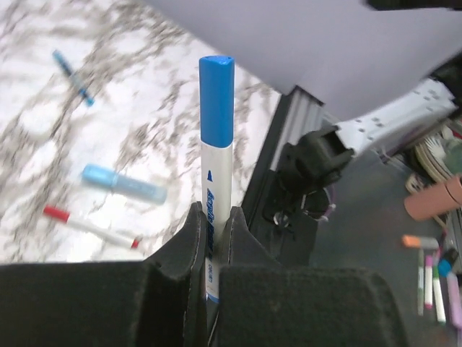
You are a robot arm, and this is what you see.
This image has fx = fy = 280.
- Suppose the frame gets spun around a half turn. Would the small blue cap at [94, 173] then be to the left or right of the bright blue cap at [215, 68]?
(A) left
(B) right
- (B) right
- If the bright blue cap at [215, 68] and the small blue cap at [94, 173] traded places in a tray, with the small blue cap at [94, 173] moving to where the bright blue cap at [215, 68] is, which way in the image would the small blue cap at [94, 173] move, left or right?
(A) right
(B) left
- (A) right
